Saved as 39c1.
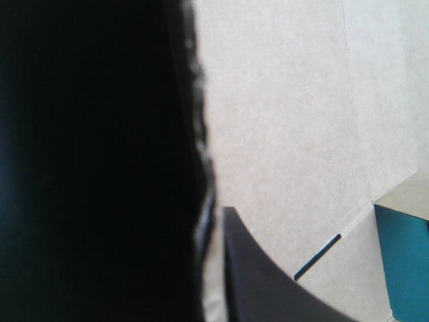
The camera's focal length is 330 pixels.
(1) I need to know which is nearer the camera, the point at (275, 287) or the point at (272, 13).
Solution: the point at (275, 287)
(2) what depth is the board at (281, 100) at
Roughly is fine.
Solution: 207 mm
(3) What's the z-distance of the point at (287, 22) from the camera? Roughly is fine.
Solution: 209 mm
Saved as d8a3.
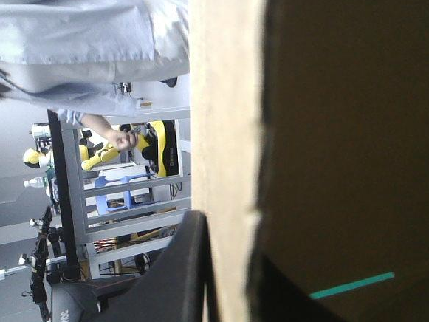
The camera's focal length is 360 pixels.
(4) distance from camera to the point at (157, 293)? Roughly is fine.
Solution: 73 mm
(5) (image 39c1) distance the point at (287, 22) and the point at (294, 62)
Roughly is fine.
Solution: 25 mm
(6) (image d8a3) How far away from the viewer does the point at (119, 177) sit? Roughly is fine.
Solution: 3444 mm
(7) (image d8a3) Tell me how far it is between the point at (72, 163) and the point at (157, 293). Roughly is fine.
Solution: 1778 mm
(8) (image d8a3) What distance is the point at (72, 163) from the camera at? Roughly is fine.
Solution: 1725 mm
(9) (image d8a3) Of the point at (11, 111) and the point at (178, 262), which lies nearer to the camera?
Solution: the point at (178, 262)
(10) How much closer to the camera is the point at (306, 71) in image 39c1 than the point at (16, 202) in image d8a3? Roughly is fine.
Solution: 4138 mm
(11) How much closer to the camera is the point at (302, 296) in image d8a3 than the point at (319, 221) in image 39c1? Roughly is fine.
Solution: 167 mm
